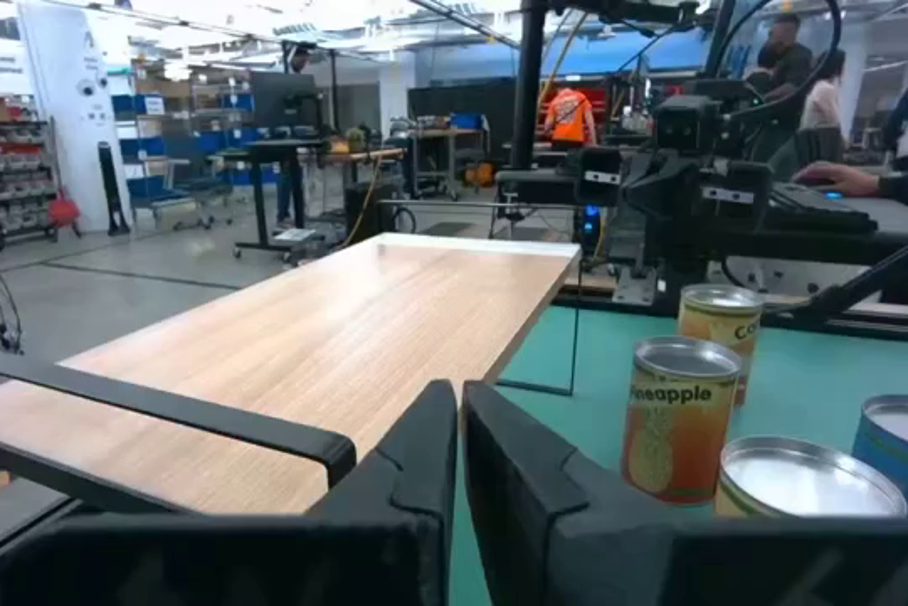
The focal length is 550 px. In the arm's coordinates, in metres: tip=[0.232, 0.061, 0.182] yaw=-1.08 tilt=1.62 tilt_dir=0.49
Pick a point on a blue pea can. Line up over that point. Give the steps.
Blue pea can: at (898, 436)
Where the gripper would land: below the picture
Error right in the picture ≈ 0.232 m
Error up in the picture ≈ 0.139 m
Picture right, in the arm's axes = (cos(yaw), sin(yaw)) = (cos(-1.08), sin(-1.08)) = (0.471, -0.882)
Picture up, in the arm's axes = (-sin(yaw), cos(yaw)) = (0.882, 0.471)
Move = error right × picture right + error up × picture up = 0.232 × (0.471, -0.882) + 0.139 × (0.882, 0.471) = (0.232, -0.139) m
Target = tip + move = (0.232, 0.061) + (0.232, -0.139) = (0.464, -0.078) m
Length of the move = √(0.232² + (-0.139)²) = 0.270 m
Lined up to begin with (within 0.02 m)? 0.270 ≥ 0.02, so no
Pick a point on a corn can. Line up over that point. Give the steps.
Corn can: at (718, 305)
Where the gripper would land: below the picture
Error right in the picture ≈ 0.254 m
Error up in the picture ≈ 0.347 m
Picture right, in the arm's axes = (cos(yaw), sin(yaw)) = (cos(-1.08), sin(-1.08)) = (0.471, -0.882)
Picture up, in the arm's axes = (-sin(yaw), cos(yaw)) = (0.882, 0.471)
Move = error right × picture right + error up × picture up = 0.254 × (0.471, -0.882) + 0.347 × (0.882, 0.471) = (0.426, -0.061) m
Target = tip + move = (0.232, 0.061) + (0.426, -0.061) = (0.658, 0.000) m
Length of the move = √(0.426² + (-0.061)²) = 0.430 m
Lined up to begin with (within 0.02 m)? 0.430 ≥ 0.02, so no
